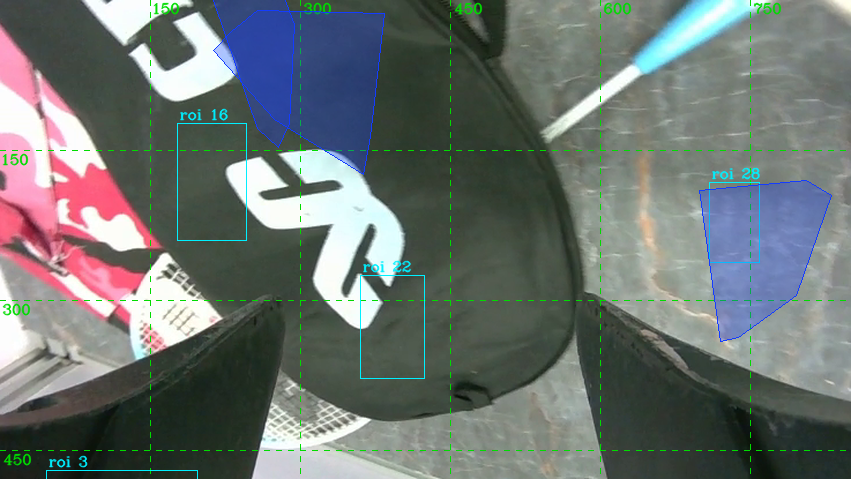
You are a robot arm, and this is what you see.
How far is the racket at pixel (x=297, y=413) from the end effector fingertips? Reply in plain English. Distance from the claw tips to the racket at pixel (x=297, y=413) is estimated at 31.2 cm.
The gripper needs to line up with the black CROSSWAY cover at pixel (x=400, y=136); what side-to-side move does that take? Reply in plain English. The side-to-side move that centers the gripper on the black CROSSWAY cover at pixel (x=400, y=136) is 1.4 cm to the left.
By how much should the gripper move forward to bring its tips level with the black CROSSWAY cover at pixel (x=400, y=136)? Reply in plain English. The forward offset of the black CROSSWAY cover at pixel (x=400, y=136) from the gripper's fingertips along the gripper's pointing direction is 11.5 cm.
